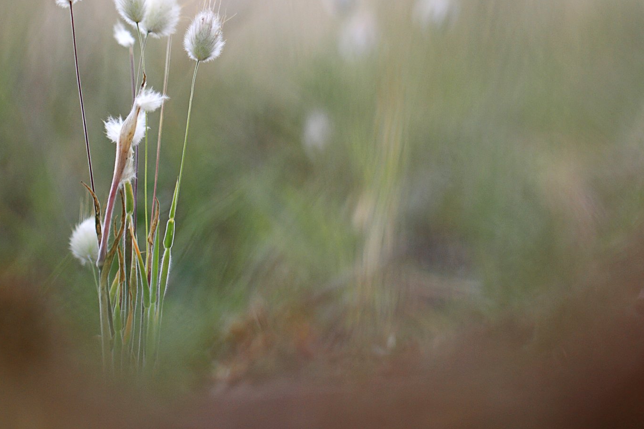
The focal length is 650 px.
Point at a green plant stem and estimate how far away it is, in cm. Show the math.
Pixel: (171, 219)
Edges: (155, 361), (195, 61)
Apparent size = √((195 − 155)² + (361 − 61)²) = 303 px
Real size ≈ 13.2 cm
Depth = focal length × real size / apparent size = 650 × 13.2 / 303 = 28.3 cm
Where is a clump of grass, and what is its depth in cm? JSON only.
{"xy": [127, 246], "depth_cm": 28.6}
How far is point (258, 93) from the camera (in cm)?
31.2
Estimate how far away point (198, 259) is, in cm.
29.9
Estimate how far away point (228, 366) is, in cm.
29.5
